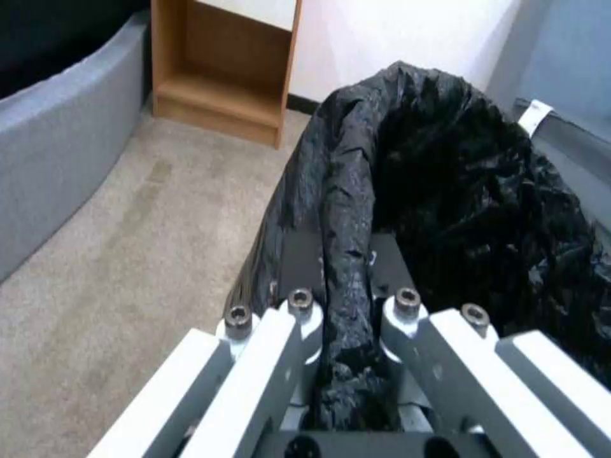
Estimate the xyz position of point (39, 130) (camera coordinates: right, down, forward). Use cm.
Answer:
(-42.5, -11.6, 49.1)

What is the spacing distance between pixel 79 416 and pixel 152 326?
0.426 ft

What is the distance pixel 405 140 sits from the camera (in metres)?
0.181

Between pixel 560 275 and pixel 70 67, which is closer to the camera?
pixel 560 275

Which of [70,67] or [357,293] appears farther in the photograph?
[70,67]

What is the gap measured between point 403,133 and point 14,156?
564 mm

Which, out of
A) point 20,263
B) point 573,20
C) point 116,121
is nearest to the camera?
point 20,263

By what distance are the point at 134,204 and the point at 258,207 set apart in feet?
0.898

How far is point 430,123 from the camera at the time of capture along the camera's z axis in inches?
7.08

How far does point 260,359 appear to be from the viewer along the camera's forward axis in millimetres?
73

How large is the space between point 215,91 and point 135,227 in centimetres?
52.3

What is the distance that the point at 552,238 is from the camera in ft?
0.691

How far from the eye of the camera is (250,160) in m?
0.920

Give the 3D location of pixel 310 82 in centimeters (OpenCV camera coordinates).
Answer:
(2.0, -43.5, 124.2)

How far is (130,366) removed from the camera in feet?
1.469

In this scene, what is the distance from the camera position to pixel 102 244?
1.899 feet

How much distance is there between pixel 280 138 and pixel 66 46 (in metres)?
0.565

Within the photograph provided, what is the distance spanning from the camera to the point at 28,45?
19.94 inches

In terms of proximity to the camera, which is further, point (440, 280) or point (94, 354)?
point (94, 354)

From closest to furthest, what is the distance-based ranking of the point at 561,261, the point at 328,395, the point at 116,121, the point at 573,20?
the point at 328,395 < the point at 561,261 < the point at 116,121 < the point at 573,20

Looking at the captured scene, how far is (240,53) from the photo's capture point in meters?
1.160

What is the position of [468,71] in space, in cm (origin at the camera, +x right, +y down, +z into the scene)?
(65.6, -47.2, 124.6)

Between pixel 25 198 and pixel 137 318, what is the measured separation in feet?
0.736
